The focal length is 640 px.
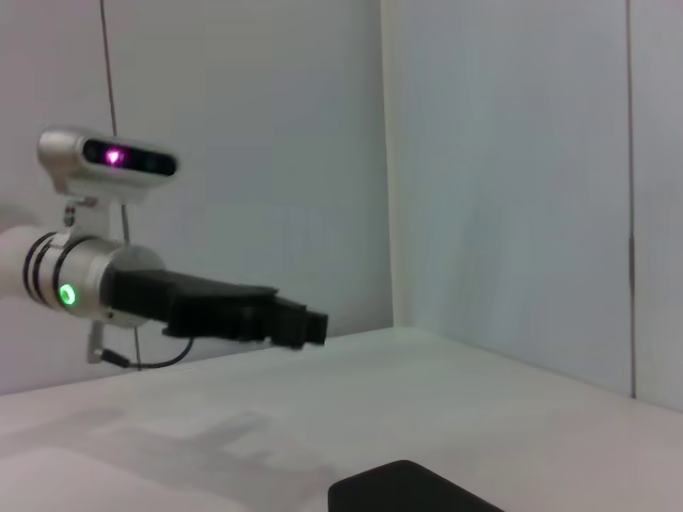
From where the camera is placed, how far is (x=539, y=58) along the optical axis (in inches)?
26.51

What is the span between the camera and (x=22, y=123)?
2.259 feet

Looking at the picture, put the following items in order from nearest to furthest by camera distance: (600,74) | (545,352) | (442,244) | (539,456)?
(539,456), (600,74), (545,352), (442,244)

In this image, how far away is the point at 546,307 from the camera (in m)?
0.714

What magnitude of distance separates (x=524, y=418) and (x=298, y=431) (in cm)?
20.6

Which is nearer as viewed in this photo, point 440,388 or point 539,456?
point 539,456

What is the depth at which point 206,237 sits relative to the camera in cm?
80.7

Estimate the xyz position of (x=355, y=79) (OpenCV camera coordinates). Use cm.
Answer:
(1.0, -24.3, 88.2)

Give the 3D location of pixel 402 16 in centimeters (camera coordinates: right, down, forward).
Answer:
(7.1, -31.9, 85.9)

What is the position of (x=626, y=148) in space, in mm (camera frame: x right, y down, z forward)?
(256, -100, 599)

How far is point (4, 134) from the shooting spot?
0.682 m

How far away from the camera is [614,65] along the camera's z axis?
0.598 meters

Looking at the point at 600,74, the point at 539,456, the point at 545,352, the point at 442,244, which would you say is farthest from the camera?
the point at 442,244

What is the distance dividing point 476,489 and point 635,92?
1.224 ft

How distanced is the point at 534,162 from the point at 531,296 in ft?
0.490

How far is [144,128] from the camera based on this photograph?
75.0 centimetres

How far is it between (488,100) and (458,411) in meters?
0.356

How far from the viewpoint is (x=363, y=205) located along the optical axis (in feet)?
3.020

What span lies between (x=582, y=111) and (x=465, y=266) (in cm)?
25.6

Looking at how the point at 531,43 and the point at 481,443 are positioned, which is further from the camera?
the point at 531,43

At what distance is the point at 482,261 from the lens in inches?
31.37

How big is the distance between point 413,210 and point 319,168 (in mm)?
146

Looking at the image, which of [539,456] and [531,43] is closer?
[539,456]
